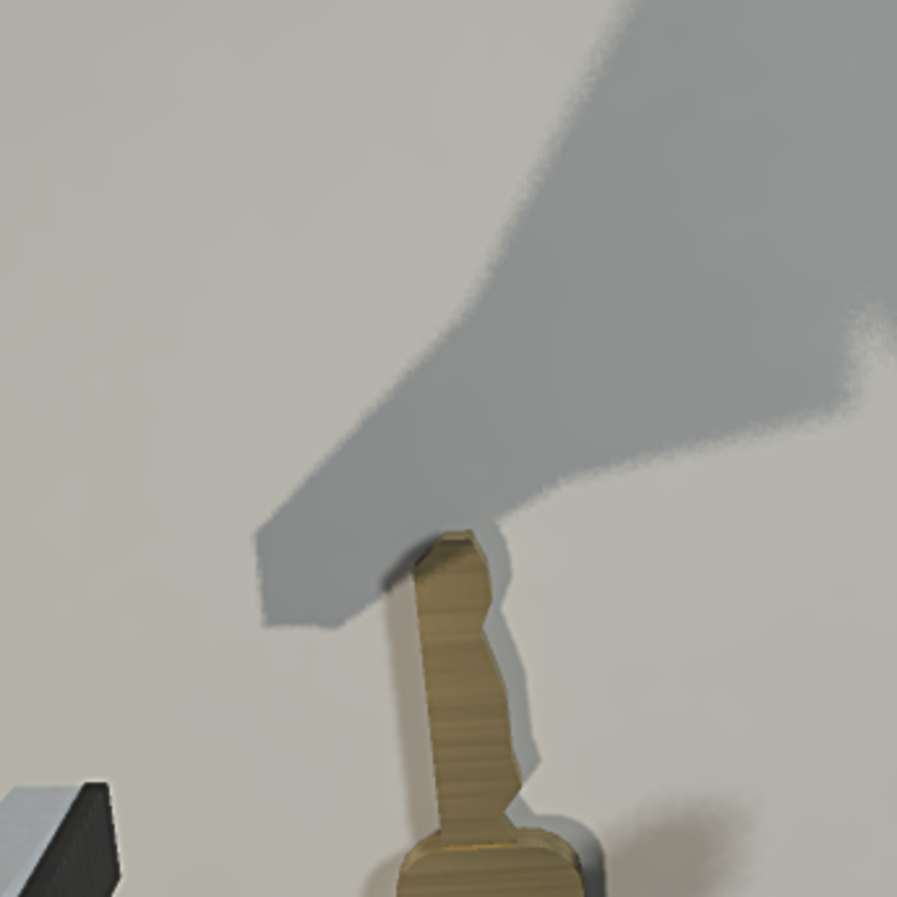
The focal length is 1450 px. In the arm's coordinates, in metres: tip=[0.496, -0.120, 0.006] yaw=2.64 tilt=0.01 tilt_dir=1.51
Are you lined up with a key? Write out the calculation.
Key: pixel (475, 762)
Where the gripper would land: (571, 686)
Offset right in the picture ≈ -0.010 m
Offset up in the picture ≈ -0.008 m
Picture right, in the arm's axes = (cos(yaw), sin(yaw)) = (cos(2.64), sin(2.64)) = (-0.877, 0.481)
Picture up, in the arm's axes = (-sin(yaw), cos(yaw)) = (-0.481, -0.877)
Move = offset right * picture right + offset up * picture up = -0.010 * (-0.877, 0.481) + (-0.008) * (-0.481, -0.877) = (0.013, 0.002) m
New position = tip + move = (0.496, -0.120) + (0.013, 0.002) = (0.509, -0.118) m
Length of the move = sqrt(0.013^2 + 0.002^2) = 0.013 m
Lined up (within 0.02 m)? 0.013 < 0.02, so yes
